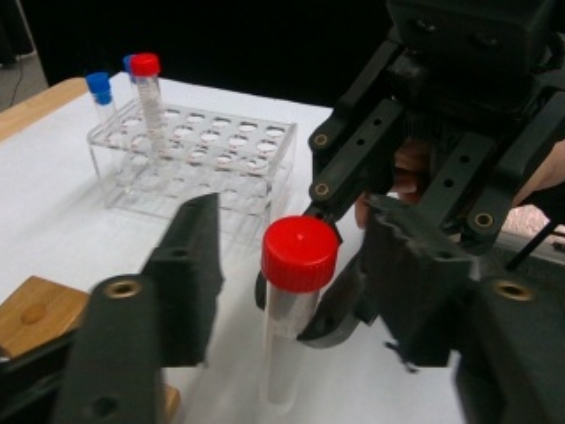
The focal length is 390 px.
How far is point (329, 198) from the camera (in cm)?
14.4
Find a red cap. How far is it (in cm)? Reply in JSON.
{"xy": [301, 241], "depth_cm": 10.6}
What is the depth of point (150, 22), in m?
1.109
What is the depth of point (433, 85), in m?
0.145
